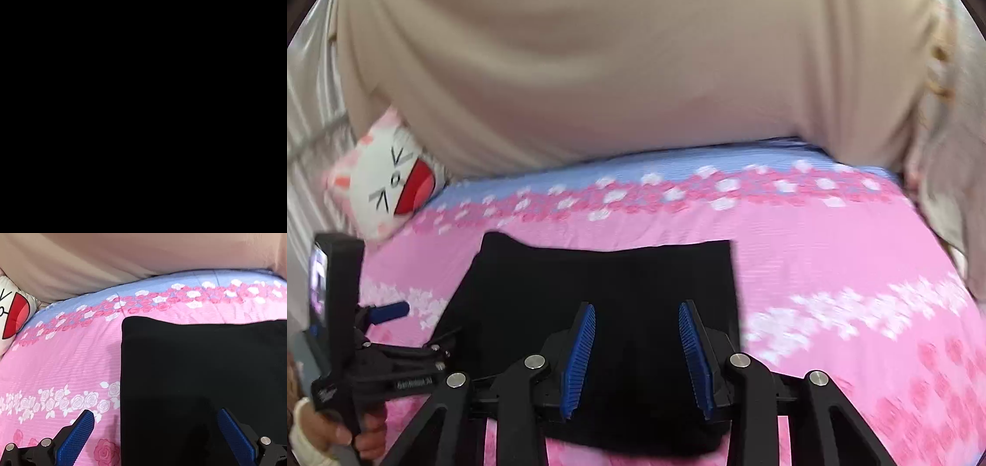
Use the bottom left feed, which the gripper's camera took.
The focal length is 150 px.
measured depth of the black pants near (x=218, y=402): 12 centimeters
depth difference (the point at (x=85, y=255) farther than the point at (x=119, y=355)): 12 centimeters
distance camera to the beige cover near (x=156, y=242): 32 centimeters
